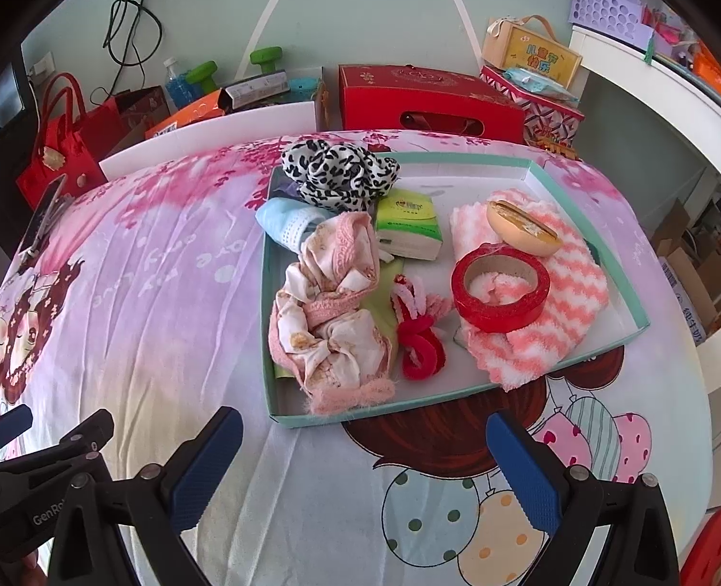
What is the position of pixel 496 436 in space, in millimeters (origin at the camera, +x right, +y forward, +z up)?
(50, 90, -51)

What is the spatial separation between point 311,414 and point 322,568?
0.305 feet

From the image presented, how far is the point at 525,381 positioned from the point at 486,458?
0.056 meters

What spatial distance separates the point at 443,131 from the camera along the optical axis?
445mm

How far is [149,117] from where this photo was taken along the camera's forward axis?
1.530 feet

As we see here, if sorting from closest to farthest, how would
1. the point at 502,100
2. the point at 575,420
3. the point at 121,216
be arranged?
the point at 575,420
the point at 121,216
the point at 502,100

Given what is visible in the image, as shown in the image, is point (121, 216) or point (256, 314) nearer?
point (256, 314)

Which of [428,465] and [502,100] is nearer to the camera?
[428,465]

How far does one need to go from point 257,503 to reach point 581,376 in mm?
236

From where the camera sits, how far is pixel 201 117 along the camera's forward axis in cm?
34.8

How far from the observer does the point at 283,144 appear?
1.144ft

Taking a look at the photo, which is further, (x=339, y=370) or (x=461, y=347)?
(x=461, y=347)

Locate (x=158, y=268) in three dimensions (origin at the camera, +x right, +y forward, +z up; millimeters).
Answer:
(-189, 229, 28)

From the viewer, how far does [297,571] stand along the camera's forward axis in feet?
0.341

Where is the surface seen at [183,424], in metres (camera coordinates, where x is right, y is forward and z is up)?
(-0.115, 0.151, -0.082)

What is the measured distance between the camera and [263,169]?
12.34 inches

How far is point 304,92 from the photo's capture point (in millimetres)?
496

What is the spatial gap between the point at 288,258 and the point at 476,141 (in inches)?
13.11

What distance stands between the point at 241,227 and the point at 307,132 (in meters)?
0.234

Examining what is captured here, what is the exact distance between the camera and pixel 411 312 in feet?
0.548

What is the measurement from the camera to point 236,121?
361 millimetres

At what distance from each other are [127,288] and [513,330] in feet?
1.031

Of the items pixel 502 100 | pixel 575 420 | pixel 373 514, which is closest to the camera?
pixel 373 514
